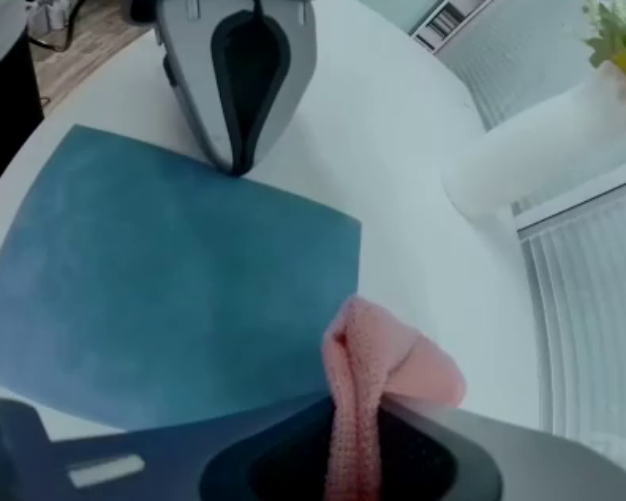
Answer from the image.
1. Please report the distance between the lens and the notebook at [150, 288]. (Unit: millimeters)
111 mm
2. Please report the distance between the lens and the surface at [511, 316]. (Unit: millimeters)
251 mm
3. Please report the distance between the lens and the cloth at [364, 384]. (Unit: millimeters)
82 mm
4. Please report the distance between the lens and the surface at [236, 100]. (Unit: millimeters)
135 mm
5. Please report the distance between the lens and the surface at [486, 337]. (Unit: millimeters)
212 mm
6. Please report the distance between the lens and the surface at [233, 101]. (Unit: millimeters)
130 mm
